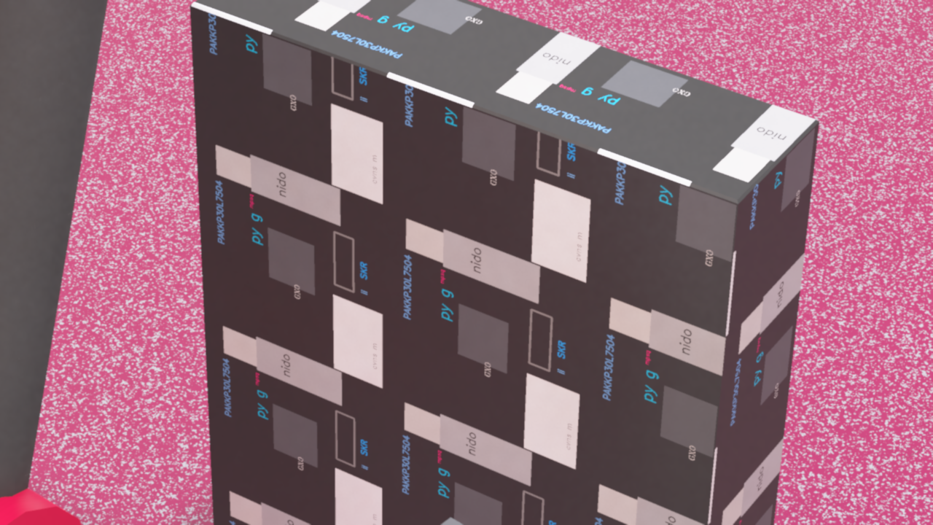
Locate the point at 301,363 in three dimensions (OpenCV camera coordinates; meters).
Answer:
(-0.058, 0.036, 0.982)

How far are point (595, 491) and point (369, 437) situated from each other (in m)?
0.09

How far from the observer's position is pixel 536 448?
0.94 m

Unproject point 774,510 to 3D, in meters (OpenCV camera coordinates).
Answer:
(0.107, 0.086, 0.966)

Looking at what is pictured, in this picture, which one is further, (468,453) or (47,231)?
(468,453)

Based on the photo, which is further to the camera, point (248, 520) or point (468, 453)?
point (248, 520)

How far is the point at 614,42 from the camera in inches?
56.46

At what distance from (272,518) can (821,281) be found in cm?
34.4

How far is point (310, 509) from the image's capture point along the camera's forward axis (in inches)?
40.16

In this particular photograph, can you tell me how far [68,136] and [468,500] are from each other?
0.20 metres

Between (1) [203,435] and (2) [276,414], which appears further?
(1) [203,435]

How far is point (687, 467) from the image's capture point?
0.90 meters

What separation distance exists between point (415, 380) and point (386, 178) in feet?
0.26

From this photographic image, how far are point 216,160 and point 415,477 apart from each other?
0.435ft

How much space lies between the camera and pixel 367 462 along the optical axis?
0.99m

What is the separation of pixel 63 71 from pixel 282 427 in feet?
0.66

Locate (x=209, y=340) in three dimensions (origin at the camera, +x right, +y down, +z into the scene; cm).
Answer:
(-9.3, 2.8, 100.3)

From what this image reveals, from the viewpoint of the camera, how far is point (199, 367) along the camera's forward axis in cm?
121.0

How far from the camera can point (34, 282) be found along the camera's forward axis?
0.88 m

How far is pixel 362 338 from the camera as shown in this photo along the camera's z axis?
95.7cm

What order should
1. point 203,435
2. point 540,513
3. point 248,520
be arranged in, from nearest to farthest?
point 540,513 → point 248,520 → point 203,435

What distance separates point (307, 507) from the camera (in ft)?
3.35

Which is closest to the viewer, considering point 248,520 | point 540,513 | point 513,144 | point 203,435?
point 513,144
